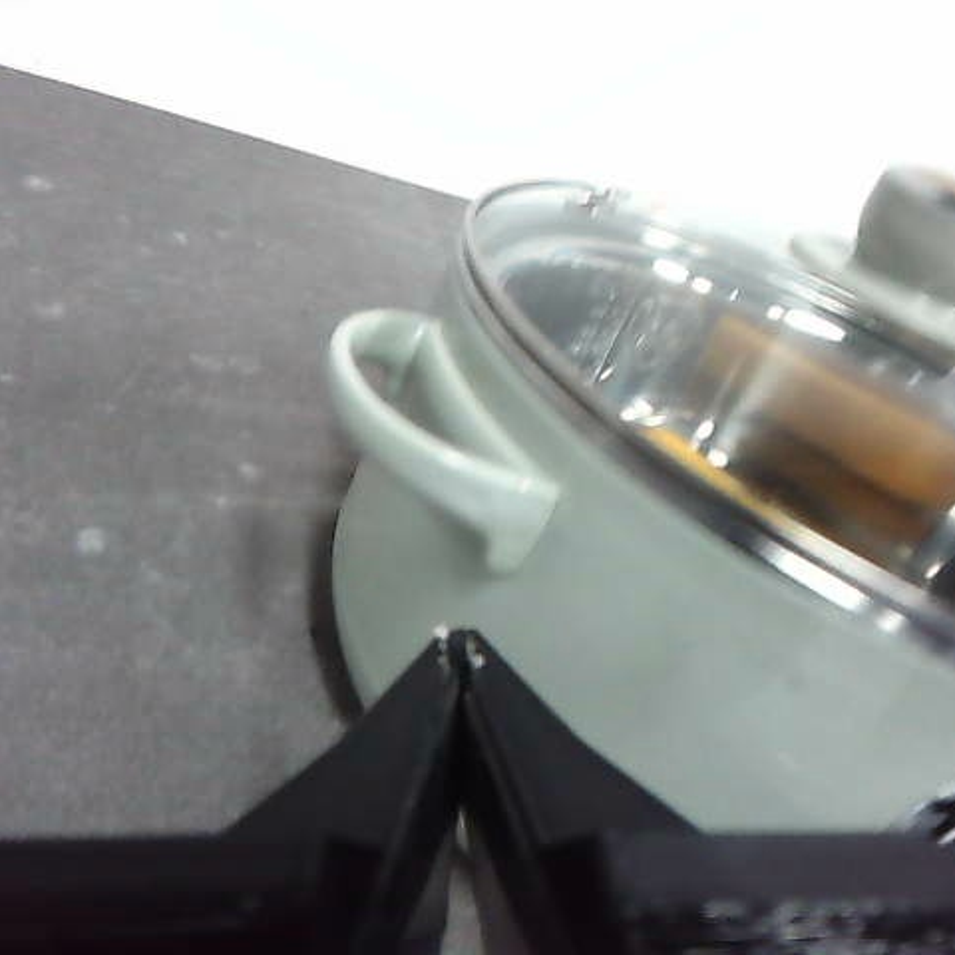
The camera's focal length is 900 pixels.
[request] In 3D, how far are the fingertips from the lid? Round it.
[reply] 27 centimetres
